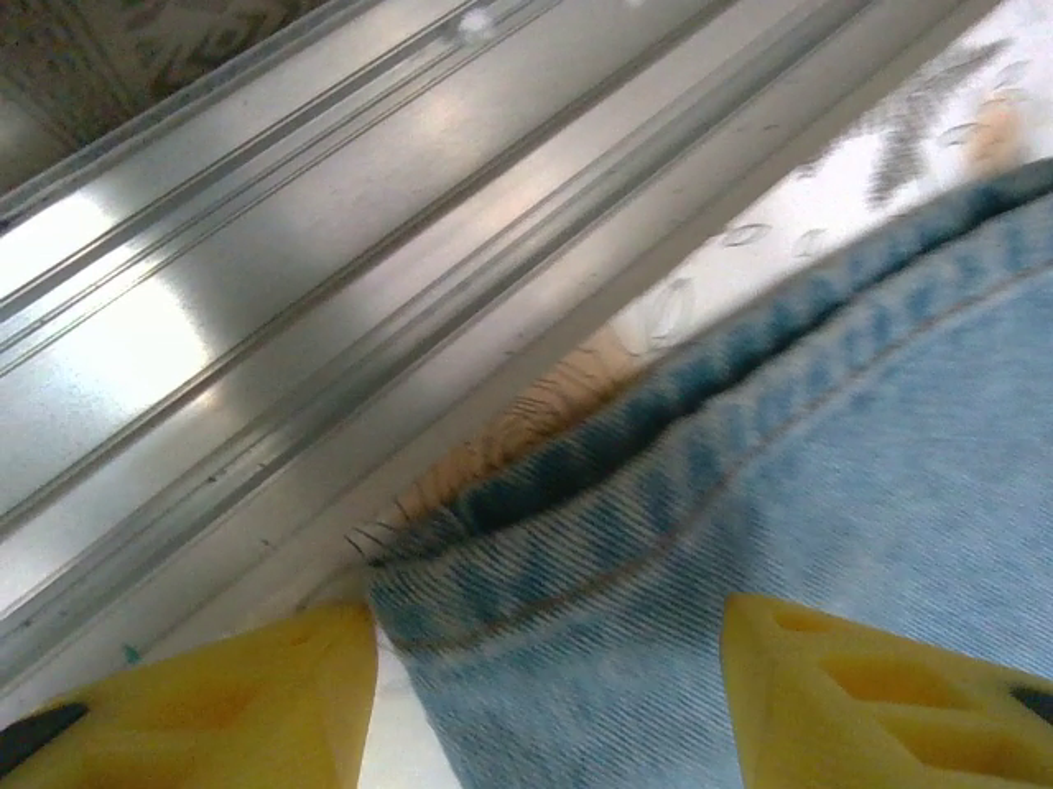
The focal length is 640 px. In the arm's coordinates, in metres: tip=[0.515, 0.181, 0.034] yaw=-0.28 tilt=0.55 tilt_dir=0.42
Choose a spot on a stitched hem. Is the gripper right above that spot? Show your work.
Stitched hem: pixel (658, 543)
Spot straight below the gripper: (540, 626)
Offset right in the picture ≈ 0.020 m
Offset up in the picture ≈ 0.010 m
Picture right, in the arm's axes = (cos(yaw), sin(yaw)) = (cos(-0.28), sin(-0.28)) = (0.961, -0.276)
Picture up, in the arm's axes = (-sin(yaw), cos(yaw)) = (0.276, 0.961)
Move = offset right × picture right + offset up × picture up = 0.020 × (0.961, -0.276) + 0.010 × (0.276, 0.961) = (0.022, 0.004) m
New position = tip + move = (0.515, 0.181) + (0.022, 0.004) = (0.537, 0.185) m
Length of the move = √(0.022² + 0.004²) = 0.022 m
Lined up (within 0.02 m)? 0.022 ≥ 0.02, so no
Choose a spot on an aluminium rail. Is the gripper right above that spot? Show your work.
Aluminium rail: pixel (329, 280)
Spot straight below the gripper: (540, 626)
Offset right in the picture ≈ -0.025 m
Offset up in the picture ≈ 0.051 m
Picture right, in the arm's axes = (cos(yaw), sin(yaw)) = (cos(-0.28), sin(-0.28)) = (0.961, -0.276)
Picture up, in the arm's axes = (-sin(yaw), cos(yaw)) = (0.276, 0.961)
Move = offset right × picture right + offset up × picture up = -0.025 × (0.961, -0.276) + 0.051 × (0.276, 0.961) = (-0.010, 0.056) m
New position = tip + move = (0.515, 0.181) + (-0.010, 0.056) = (0.505, 0.237) m
Length of the move = √((-0.010)² + 0.056²) = 0.057 m
Lined up (within 0.02 m)? 0.057 ≥ 0.02, so no
